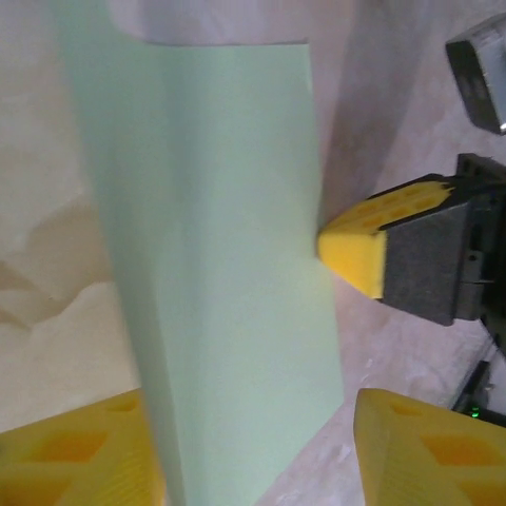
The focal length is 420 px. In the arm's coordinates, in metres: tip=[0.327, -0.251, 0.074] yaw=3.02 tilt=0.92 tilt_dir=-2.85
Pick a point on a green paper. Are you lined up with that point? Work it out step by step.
Green paper: pixel (200, 134)
Where the gripper would land if it went straight down: (120, 348)
Error right in the image ≈ 0.033 m
Error up in the image ≈ 0.069 m
Image right, in the arm's axes = (cos(yaw), sin(yaw)) = (cos(3.02), sin(3.02)) = (-0.993, 0.121)
Image up, in the arm's axes = (-sin(yaw), cos(yaw)) = (-0.121, -0.993)
Move = error right × image right + error up × image up = 0.033 × (-0.993, 0.121) + 0.069 × (-0.121, -0.993) = (-0.041, -0.065) m
Goal = tip + move = (0.327, -0.251) + (-0.041, -0.065) = (0.286, -0.316) m
Distance to move = √((-0.041)² + (-0.065)²) = 0.077 m
Lined up (within 0.02 m)? 0.077 ≥ 0.02, so no
